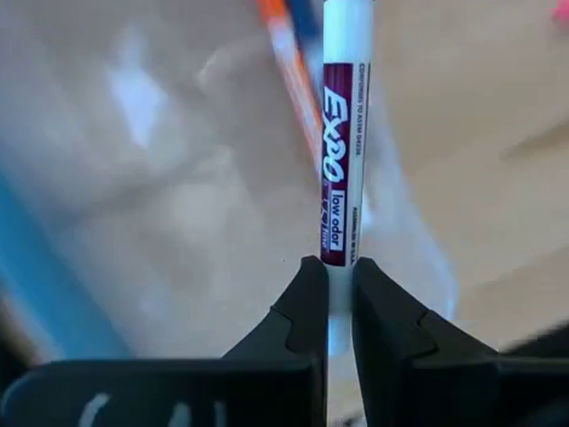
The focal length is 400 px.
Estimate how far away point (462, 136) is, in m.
0.204
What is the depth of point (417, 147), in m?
0.204
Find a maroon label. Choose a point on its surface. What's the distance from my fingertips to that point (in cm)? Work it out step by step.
Where the fingertips would meet: at (343, 280), depth ≈ 11.0 cm
Maroon label: at (337, 72), depth ≈ 8.5 cm
Ahead = object depth - fingertip depth = 8.5 - 11.0 = -2.5 cm
Right of the fingertips ≈ -0.3 cm
Down from the fingertips ≈ -4.9 cm
Straight-line distance = √(ahead² + right² + down²) = √((-2.5)² + (-0.3)² + (-4.9)²) = 5.5 cm
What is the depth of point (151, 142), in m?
0.187
